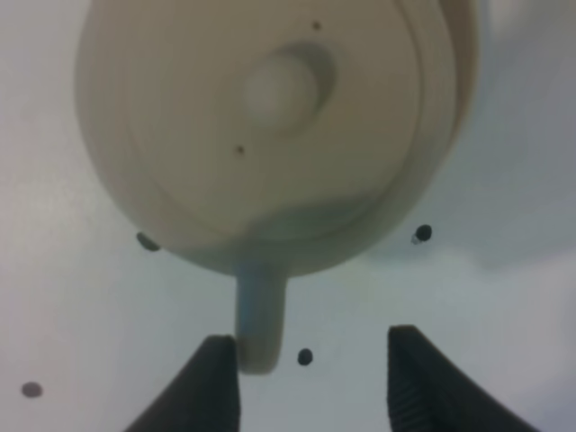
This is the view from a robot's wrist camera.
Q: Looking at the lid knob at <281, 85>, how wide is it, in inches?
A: About 0.9 inches
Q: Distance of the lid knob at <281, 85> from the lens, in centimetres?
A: About 16.1 centimetres
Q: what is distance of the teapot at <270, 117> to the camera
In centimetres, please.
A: About 16.4 centimetres
